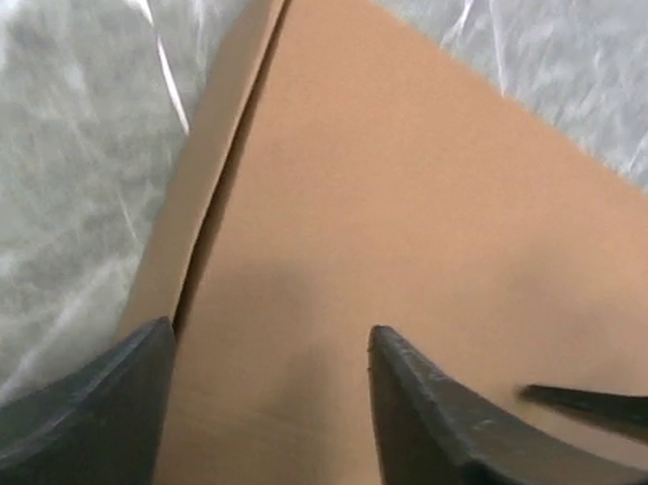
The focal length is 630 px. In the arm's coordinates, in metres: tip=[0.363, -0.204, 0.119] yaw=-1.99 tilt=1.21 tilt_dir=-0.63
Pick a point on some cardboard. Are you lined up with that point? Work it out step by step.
Cardboard: at (357, 187)
Going straight down, the gripper lands at: (220, 350)
Offset right in the image ≈ 0.045 m
Offset up in the image ≈ 0.057 m
Image right, in the arm's axes = (cos(yaw), sin(yaw)) = (cos(-1.99), sin(-1.99)) = (-0.407, -0.913)
Image up, in the arm's axes = (-sin(yaw), cos(yaw)) = (0.913, -0.407)
Move = offset right × image right + offset up × image up = 0.045 × (-0.407, -0.913) + 0.057 × (0.913, -0.407) = (0.034, -0.064) m
New position = tip + move = (0.363, -0.204) + (0.034, -0.064) = (0.397, -0.268) m
Distance to move = √(0.034² + (-0.064)²) = 0.072 m
Lined up (within 0.02 m)? 0.072 ≥ 0.02, so no
